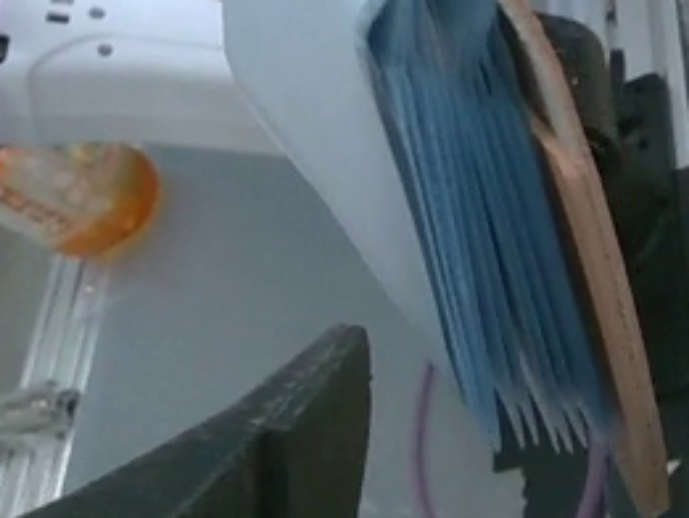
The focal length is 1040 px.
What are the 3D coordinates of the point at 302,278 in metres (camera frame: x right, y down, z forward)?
(-0.026, 0.013, 0.720)

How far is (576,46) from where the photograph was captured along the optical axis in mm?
456

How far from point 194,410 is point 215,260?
0.397 feet

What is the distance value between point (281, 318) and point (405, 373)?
129 mm

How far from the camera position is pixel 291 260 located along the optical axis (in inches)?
29.08

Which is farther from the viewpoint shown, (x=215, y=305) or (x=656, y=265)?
(x=215, y=305)

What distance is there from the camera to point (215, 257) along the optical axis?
801 millimetres

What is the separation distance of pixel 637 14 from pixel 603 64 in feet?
0.60

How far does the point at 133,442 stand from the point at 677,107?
0.44 m

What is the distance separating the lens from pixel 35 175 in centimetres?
81.6

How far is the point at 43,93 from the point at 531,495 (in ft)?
0.95

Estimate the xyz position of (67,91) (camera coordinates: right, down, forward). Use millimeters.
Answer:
(-106, -66, 429)

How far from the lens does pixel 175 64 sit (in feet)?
1.40

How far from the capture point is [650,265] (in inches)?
20.19

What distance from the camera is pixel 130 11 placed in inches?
17.16

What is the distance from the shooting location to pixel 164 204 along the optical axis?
0.89 m

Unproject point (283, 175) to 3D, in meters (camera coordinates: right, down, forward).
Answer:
(-0.042, -0.062, 0.789)

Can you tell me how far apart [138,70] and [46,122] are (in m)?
0.04

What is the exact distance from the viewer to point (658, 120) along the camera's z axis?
1.860 ft
